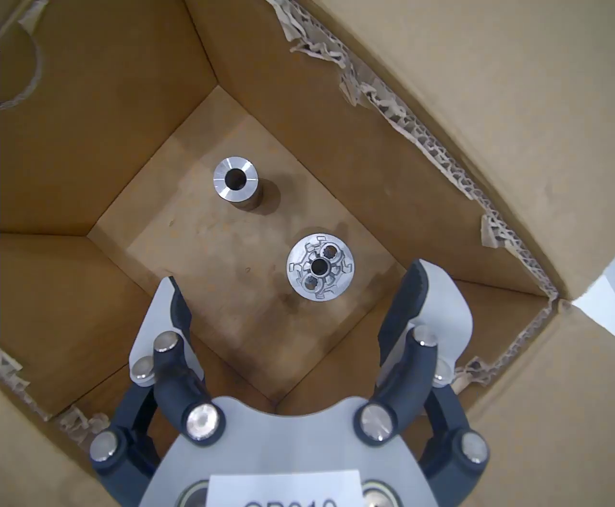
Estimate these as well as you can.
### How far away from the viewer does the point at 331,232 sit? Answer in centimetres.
25.5cm

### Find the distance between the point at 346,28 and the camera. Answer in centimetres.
9.2cm

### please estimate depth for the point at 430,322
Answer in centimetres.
7.8cm

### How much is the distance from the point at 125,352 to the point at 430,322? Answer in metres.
0.214m

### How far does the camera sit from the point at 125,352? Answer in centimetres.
17.8cm

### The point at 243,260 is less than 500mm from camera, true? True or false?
True

